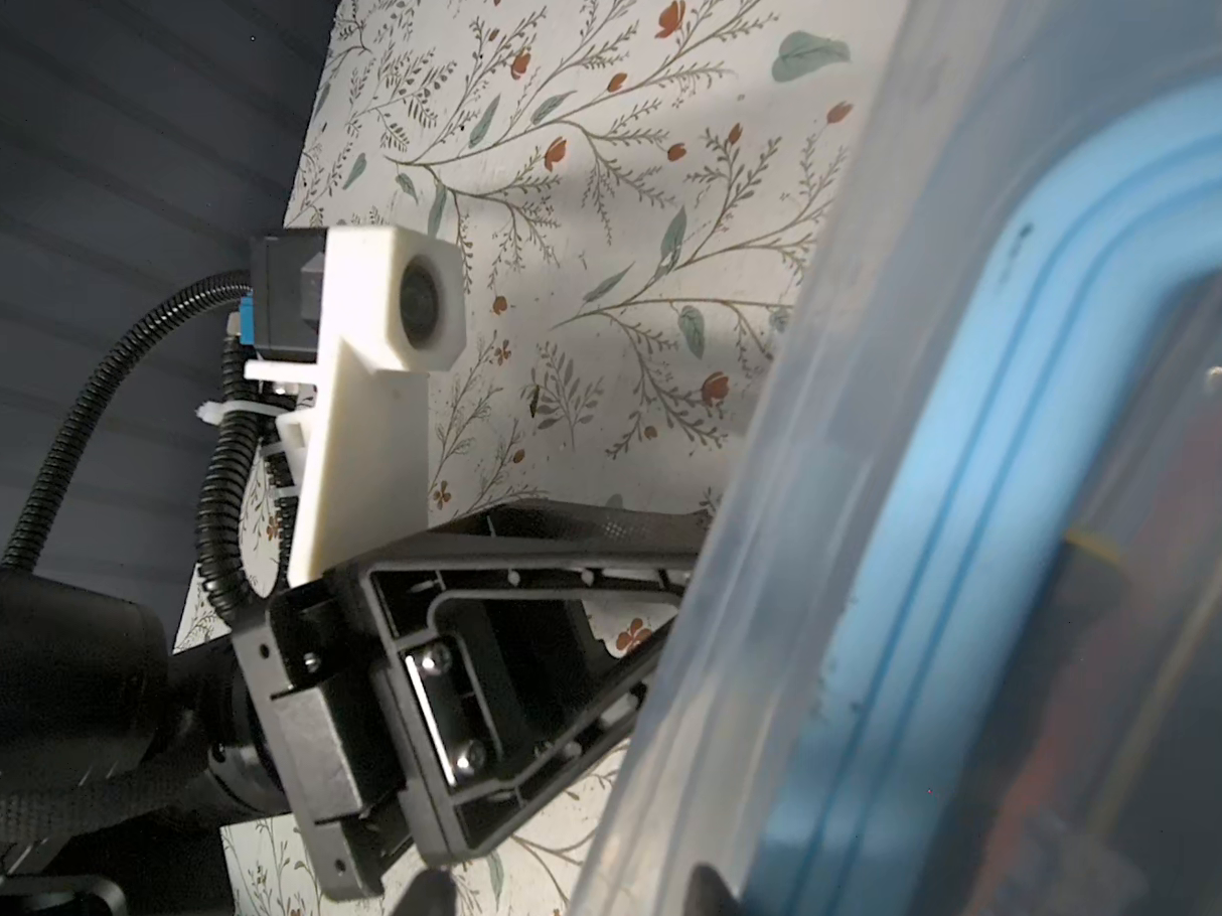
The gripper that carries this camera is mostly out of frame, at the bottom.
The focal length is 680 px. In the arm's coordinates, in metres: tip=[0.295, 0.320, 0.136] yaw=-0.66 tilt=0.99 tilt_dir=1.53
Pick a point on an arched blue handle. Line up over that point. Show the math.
Arched blue handle: pixel (1102, 245)
Where the gripper would land: (877, 813)
Offset right in the picture ≈ 0.072 m
Offset up in the picture ≈ 0.069 m
Picture right, in the arm's axes = (cos(yaw), sin(yaw)) = (cos(-0.66), sin(-0.66)) = (0.790, -0.613)
Picture up, in the arm's axes = (-sin(yaw), cos(yaw)) = (0.613, 0.790)
Move = offset right * picture right + offset up * picture up = 0.072 * (0.790, -0.613) + 0.069 * (0.613, 0.790) = (0.099, 0.010) m
New position = tip + move = (0.295, 0.320) + (0.099, 0.010) = (0.394, 0.330) m
Distance to move = sqrt(0.099^2 + 0.010^2) = 0.100 m
Lined up already (within 0.02 m)? 0.100 >= 0.02, so no
